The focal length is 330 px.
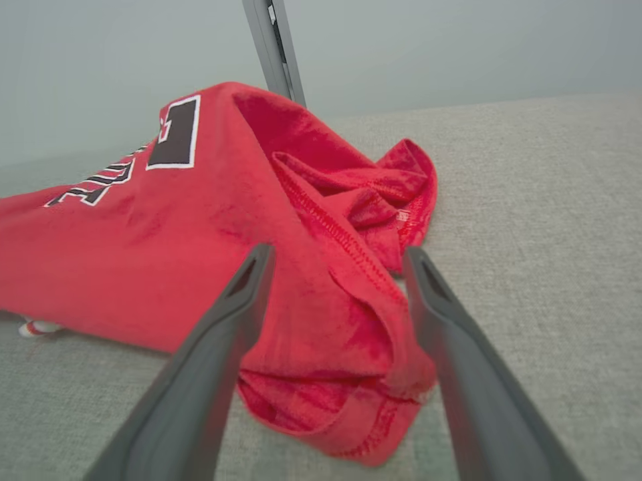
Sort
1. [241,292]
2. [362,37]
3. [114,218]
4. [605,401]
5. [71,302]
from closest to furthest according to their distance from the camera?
[241,292] < [605,401] < [71,302] < [114,218] < [362,37]

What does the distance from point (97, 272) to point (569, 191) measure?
0.265 m

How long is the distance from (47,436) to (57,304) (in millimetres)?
59

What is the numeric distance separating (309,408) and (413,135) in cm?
23.2

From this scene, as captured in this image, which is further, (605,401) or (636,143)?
(636,143)

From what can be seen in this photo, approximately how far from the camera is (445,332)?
0.078m

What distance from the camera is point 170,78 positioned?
2.031 ft

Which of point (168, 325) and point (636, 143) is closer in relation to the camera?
point (168, 325)

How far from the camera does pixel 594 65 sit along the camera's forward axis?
1.578 feet

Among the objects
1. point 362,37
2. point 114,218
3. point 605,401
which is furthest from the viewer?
point 362,37

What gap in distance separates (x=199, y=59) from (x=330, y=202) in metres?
0.563

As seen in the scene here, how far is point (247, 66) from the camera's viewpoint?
0.587m

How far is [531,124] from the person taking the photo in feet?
0.839

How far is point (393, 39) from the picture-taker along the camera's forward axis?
0.521 m

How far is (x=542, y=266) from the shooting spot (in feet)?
0.494

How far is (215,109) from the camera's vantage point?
17.5cm

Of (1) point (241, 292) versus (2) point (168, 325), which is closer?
(1) point (241, 292)

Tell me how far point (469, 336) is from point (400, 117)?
289mm

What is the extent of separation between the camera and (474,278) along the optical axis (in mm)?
154

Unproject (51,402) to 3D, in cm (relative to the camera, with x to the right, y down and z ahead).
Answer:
(-12.4, 7.5, 15.4)

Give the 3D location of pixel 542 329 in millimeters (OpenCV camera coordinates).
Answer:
(92, 37, 130)

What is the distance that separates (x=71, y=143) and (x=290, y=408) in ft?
2.916

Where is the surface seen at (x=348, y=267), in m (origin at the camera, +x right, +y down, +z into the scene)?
(0.011, 0.011, 0.138)
